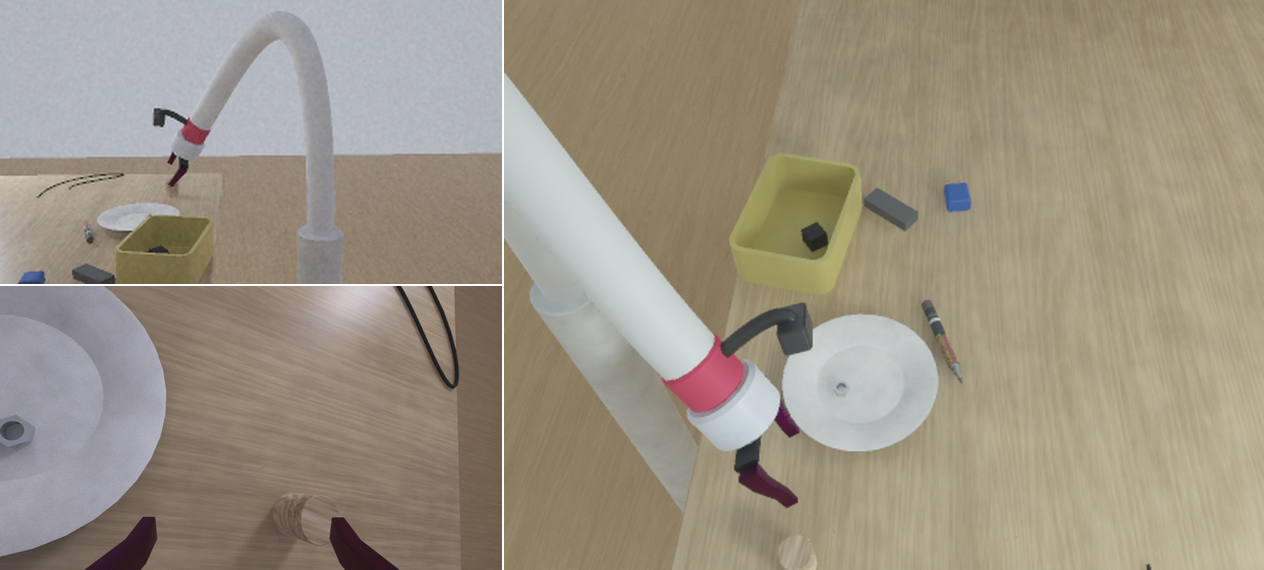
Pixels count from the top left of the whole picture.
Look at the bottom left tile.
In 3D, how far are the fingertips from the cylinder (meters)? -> Distance from the fingertips to the cylinder: 0.068 metres.
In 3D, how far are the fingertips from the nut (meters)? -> Distance from the fingertips to the nut: 0.134 metres.
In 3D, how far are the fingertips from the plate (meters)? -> Distance from the fingertips to the plate: 0.131 metres.
